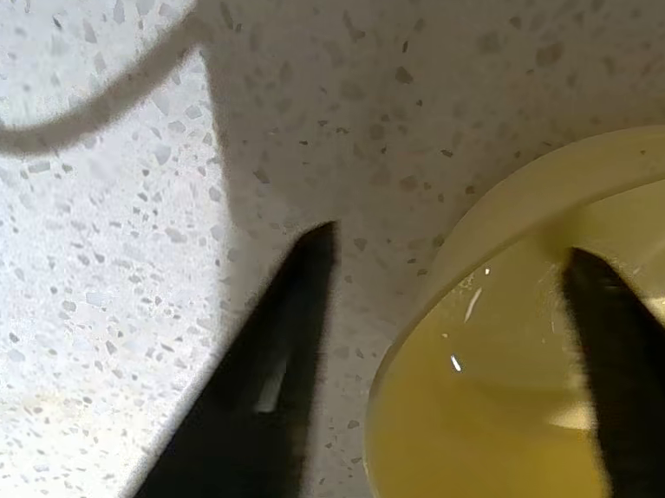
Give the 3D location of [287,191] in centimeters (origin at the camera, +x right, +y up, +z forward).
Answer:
(-1.0, 1.4, 13.9)

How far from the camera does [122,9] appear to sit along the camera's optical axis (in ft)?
0.409

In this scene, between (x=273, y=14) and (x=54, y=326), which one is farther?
(x=54, y=326)

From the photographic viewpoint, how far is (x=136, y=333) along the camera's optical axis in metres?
0.168

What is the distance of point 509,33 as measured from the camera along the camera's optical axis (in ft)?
0.376

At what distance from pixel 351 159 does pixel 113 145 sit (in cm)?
5.6

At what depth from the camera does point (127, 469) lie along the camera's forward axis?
20.0 centimetres

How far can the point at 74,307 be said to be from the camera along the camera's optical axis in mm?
166

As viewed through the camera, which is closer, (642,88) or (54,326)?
(642,88)

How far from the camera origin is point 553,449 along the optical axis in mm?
150

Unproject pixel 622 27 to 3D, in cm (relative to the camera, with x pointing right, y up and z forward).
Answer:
(5.9, 4.6, 11.1)

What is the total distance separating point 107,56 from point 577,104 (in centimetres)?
10.3

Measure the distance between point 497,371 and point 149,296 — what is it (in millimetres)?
99

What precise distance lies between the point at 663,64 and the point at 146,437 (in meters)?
0.182

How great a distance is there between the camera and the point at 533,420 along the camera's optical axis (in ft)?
0.504

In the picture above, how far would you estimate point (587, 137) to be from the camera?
4.76 inches

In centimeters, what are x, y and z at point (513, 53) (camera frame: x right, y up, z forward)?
(3.8, 4.1, 11.6)

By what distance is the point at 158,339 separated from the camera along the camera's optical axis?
168 mm

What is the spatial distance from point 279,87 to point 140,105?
0.105 ft

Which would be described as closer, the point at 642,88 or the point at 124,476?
the point at 642,88

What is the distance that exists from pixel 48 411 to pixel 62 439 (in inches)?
0.51
